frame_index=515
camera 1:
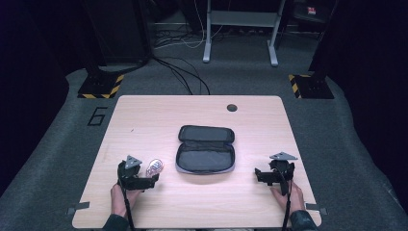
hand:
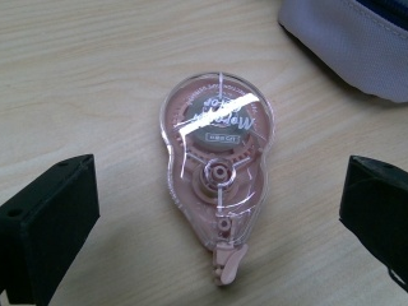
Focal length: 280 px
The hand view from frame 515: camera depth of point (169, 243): 11.1 cm
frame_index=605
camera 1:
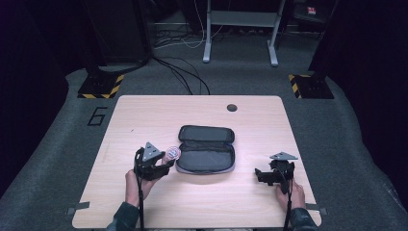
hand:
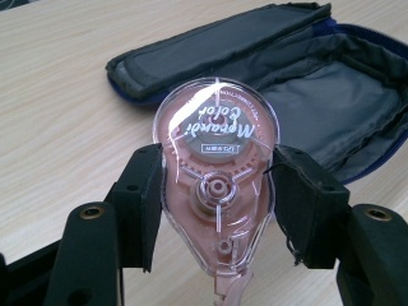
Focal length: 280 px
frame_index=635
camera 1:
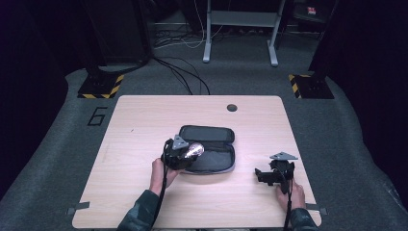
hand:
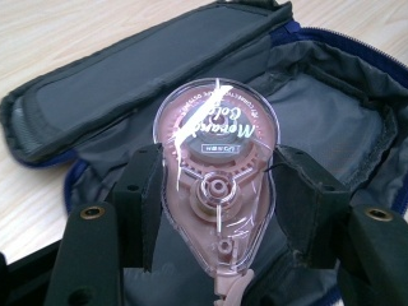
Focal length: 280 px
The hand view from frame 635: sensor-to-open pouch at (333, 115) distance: 19.8 cm
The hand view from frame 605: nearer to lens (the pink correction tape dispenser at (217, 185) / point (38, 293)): point (38, 293)
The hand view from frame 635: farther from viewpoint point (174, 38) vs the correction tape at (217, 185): point (174, 38)
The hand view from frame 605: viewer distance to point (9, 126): 24.2 cm
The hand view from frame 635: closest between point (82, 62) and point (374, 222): point (374, 222)
